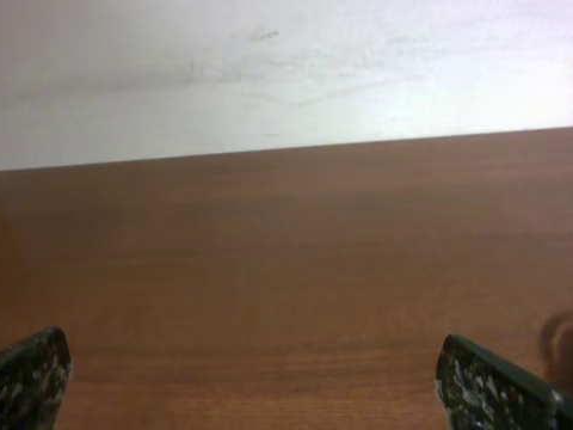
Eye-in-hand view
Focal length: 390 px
In this image, pixel column 116, row 154 is behind pixel column 416, row 318 by roughly 31.6 centimeters.
Looking through the camera, pixel column 511, row 357 is about 28.1 centimeters away.
The camera sees pixel column 260, row 26 at a depth of 52.9 centimeters.
In this image, the depth of pixel column 555, row 258 is roughly 36.4 centimeters.
